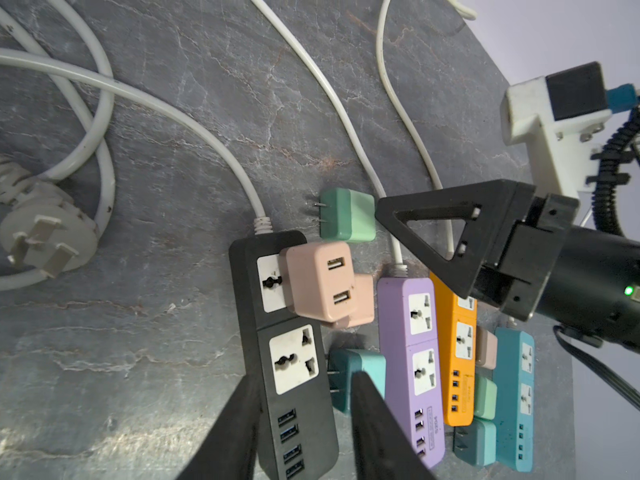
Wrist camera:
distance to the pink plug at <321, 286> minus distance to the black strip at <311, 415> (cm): -4.0
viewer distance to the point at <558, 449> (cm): 51.0
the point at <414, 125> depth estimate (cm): 33.4
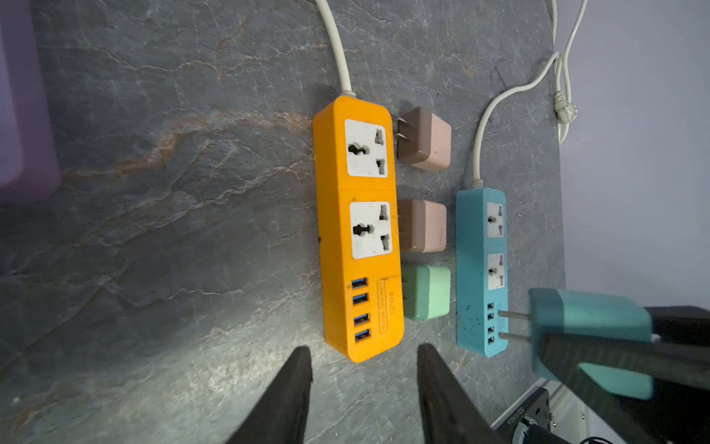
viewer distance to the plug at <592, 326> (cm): 12.1
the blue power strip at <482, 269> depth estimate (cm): 24.8
